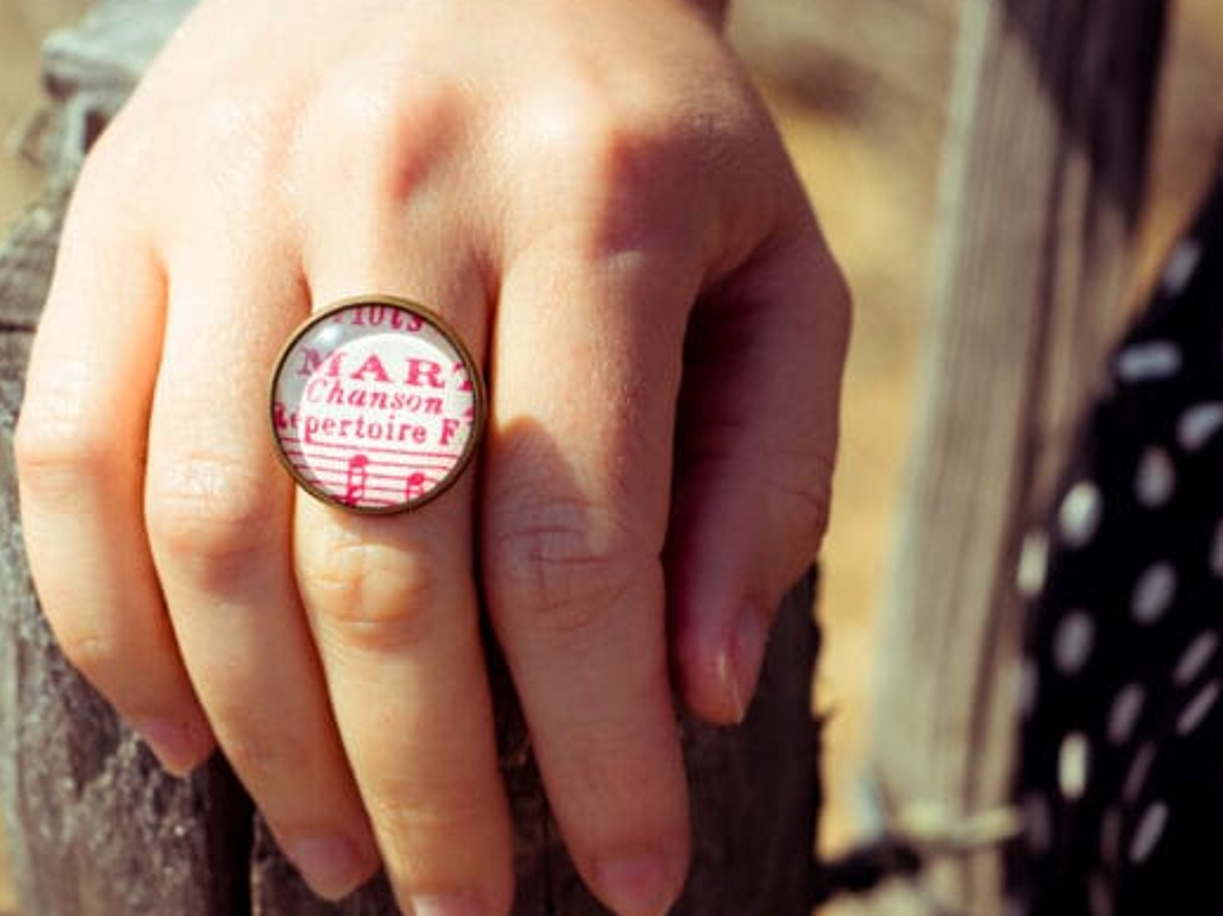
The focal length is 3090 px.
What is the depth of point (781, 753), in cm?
35.0
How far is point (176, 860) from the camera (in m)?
0.331
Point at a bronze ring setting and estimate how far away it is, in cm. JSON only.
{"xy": [377, 405], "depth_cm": 29.9}
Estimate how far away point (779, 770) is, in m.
0.350
